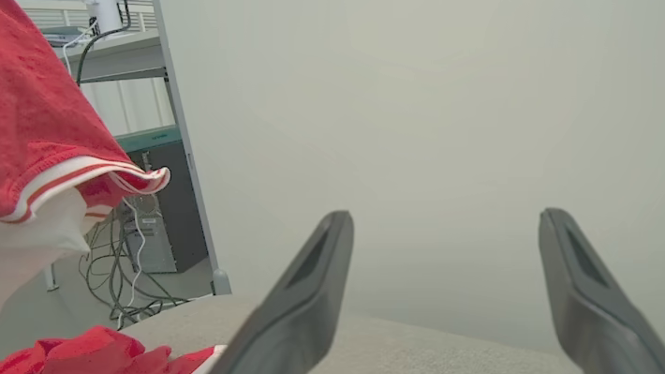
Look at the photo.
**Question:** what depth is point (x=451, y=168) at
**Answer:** 0.669 metres

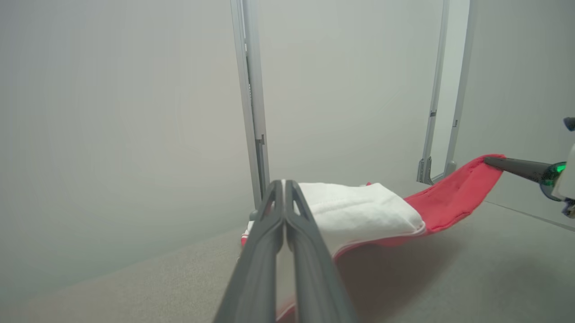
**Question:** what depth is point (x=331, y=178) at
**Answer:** 0.909 metres

